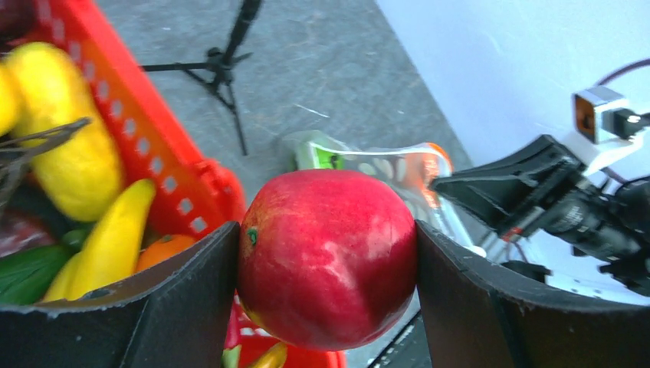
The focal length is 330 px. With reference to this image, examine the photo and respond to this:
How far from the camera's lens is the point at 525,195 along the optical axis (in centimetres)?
32.2

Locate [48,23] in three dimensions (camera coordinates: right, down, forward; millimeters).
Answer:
(-185, -106, 216)

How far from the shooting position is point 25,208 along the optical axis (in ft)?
0.734

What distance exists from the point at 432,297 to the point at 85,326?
0.319ft

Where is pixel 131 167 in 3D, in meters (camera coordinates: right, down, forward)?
(-0.146, -0.013, 0.242)

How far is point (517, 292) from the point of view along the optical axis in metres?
0.069

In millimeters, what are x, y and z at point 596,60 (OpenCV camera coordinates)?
(492, -231, 606)

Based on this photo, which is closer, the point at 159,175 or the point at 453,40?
the point at 159,175

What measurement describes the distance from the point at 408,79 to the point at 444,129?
0.480 feet

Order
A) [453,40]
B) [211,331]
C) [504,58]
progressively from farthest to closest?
[453,40]
[504,58]
[211,331]

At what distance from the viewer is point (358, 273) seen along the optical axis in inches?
4.19

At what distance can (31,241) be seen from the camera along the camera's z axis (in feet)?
0.720

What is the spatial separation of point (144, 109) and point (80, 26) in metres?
0.063

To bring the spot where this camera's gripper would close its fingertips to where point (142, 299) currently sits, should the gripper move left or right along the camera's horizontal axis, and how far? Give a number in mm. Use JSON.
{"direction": "left", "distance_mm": 37}

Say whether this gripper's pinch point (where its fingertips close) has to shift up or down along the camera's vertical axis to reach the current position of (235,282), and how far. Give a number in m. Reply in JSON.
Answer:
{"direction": "down", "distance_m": 0.020}

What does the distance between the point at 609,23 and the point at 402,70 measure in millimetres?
379

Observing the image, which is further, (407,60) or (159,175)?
(407,60)

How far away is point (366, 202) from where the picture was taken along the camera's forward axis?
11.9 cm

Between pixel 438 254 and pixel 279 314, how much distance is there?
5.5 centimetres

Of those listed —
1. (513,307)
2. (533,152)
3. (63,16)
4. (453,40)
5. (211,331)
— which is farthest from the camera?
(453,40)

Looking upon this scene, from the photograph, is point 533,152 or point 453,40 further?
point 453,40

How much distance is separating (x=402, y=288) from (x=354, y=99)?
0.576 meters

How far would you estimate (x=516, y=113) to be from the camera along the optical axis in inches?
28.82

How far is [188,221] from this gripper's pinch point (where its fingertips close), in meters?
0.124

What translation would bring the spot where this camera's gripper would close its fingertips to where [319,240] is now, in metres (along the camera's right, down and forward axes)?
(-0.002, -0.001, -0.042)

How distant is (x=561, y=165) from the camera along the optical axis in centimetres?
29.9

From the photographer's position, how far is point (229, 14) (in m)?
0.560
